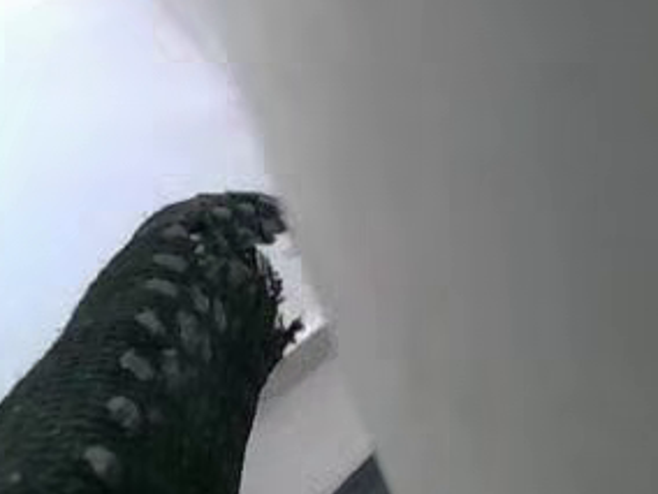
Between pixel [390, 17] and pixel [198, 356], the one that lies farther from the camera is pixel [198, 356].
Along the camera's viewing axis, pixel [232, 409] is 79 mm out.
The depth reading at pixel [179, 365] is 72 mm.
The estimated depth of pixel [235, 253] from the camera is 83 mm.
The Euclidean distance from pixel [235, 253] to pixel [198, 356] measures 12 mm.
